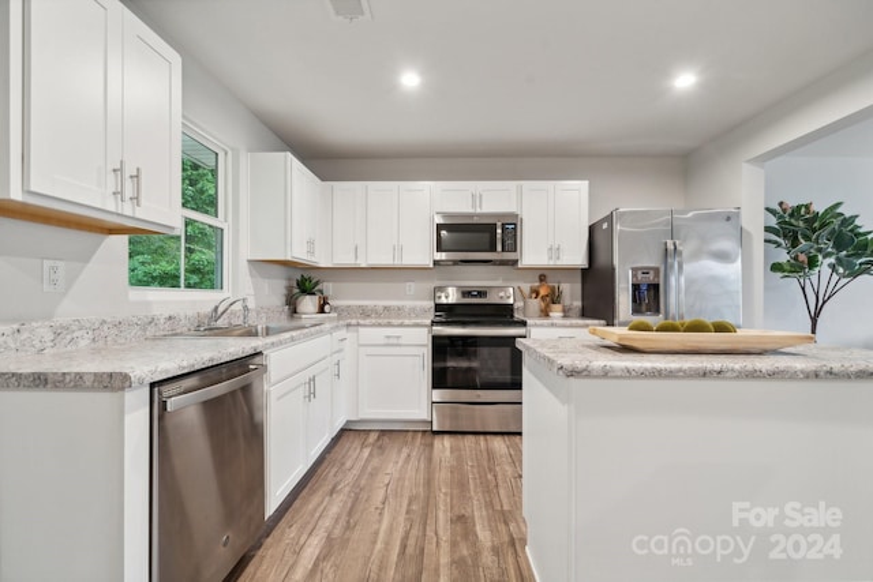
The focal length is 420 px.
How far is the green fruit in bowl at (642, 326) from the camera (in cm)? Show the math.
Edges: (627, 326), (654, 326)
Physical span ≈ 8.5 cm
Apparent span = 654 - 627 = 27 px
Depth = focal length × physical span / apparent span = 420 × 8.5 / 27 = 132.2 cm
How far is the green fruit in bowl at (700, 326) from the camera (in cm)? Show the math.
Edges: (682, 328), (713, 328)
Physical span ≈ 9.5 cm
Apparent span = 713 - 682 = 31 px
Depth = focal length × physical span / apparent span = 420 × 9.5 / 31 = 128.7 cm
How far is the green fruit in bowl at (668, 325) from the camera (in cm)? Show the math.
Edges: (655, 326), (682, 326)
Physical span ≈ 8.2 cm
Apparent span = 682 - 655 = 27 px
Depth = focal length × physical span / apparent span = 420 × 8.2 / 27 = 127.6 cm
